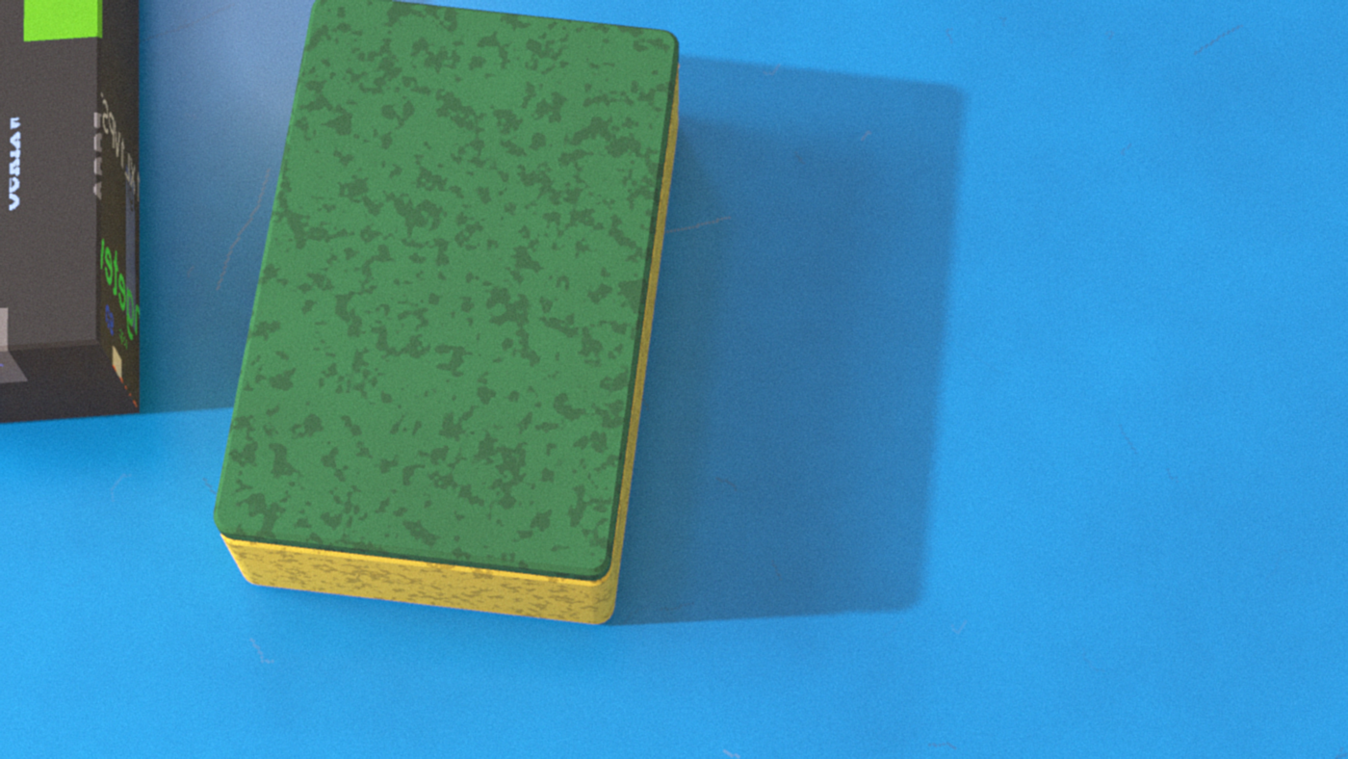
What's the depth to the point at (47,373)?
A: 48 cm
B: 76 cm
A
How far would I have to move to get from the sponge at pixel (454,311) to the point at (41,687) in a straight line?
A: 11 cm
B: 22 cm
A
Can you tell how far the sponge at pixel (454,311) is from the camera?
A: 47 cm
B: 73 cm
A
